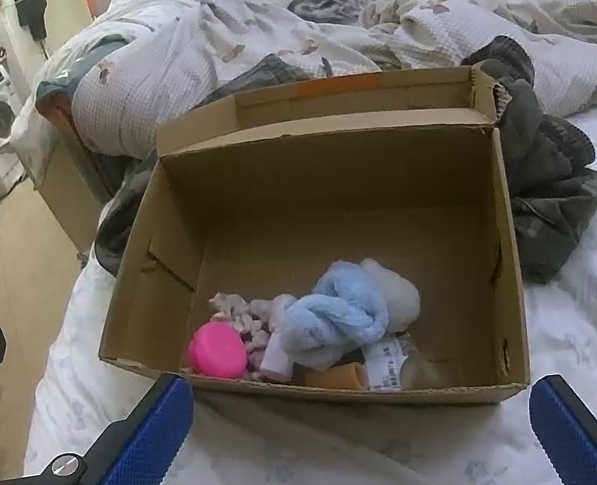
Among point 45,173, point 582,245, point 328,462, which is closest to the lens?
point 328,462

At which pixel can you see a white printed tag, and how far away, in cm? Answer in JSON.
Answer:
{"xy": [388, 364], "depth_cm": 28.7}

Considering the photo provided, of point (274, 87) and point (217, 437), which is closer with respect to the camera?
point (217, 437)

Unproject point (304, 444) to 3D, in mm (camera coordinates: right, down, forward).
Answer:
(0, 145, 269)

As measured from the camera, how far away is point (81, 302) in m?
0.461

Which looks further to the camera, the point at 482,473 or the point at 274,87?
the point at 274,87

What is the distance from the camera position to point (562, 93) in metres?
0.458

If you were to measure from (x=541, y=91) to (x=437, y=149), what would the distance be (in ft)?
1.018

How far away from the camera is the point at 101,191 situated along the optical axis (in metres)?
0.677

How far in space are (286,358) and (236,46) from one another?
543mm

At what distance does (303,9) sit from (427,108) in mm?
831

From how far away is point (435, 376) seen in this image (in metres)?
0.277

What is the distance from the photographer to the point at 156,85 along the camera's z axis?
572mm

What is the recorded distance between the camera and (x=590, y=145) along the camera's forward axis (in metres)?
0.310

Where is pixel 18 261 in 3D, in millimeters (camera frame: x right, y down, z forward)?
(-1332, 65, 1590)

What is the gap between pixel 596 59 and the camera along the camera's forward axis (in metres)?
0.513

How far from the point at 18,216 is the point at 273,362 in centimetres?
235.7

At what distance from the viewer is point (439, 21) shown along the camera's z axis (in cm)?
48.5
